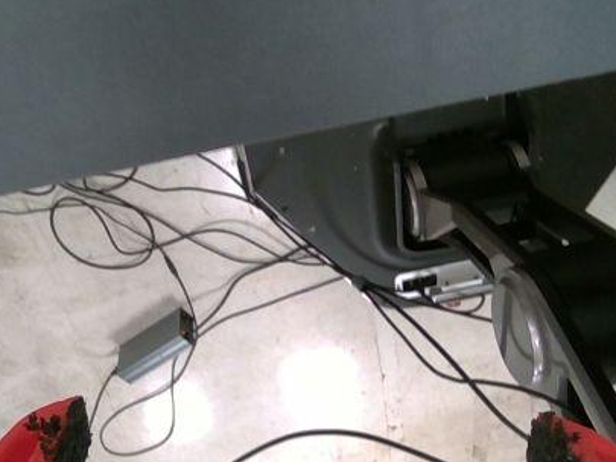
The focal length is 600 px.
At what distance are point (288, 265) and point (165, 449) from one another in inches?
33.44

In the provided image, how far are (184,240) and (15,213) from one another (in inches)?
15.00

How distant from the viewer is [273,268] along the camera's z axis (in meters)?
1.49

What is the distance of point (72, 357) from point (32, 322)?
0.16m

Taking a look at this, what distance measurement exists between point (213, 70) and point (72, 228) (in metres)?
1.23

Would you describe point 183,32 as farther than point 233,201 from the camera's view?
No

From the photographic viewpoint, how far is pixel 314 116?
220 millimetres

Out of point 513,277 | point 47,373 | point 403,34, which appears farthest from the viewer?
point 47,373

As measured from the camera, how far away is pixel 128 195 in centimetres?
129.6

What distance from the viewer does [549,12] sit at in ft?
0.71

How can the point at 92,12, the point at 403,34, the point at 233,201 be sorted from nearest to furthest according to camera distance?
the point at 92,12
the point at 403,34
the point at 233,201

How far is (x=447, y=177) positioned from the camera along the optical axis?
902mm

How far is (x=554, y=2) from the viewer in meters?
0.21

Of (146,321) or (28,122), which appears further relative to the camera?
(146,321)

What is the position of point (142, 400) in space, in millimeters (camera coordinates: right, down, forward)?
(-499, 510, 1715)

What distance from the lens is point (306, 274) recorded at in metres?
1.52

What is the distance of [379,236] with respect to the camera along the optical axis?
39.99 inches

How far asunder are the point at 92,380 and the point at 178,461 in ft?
1.64

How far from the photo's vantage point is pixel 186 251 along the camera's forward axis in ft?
4.64

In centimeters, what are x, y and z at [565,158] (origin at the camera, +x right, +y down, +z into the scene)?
(40.4, -11.1, 98.9)

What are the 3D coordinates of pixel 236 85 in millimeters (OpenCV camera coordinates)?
(-25, -50, 208)

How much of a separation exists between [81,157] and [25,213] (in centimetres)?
119.8

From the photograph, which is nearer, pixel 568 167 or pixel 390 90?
pixel 390 90
